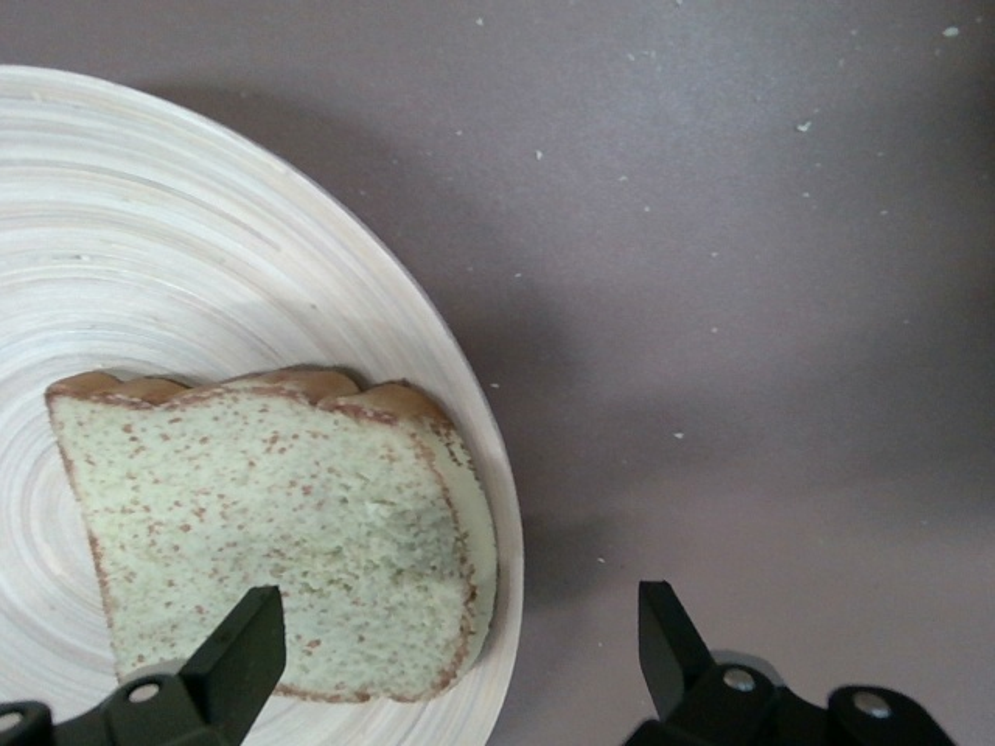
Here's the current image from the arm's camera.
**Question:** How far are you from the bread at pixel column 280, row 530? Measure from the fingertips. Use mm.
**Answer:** About 62mm

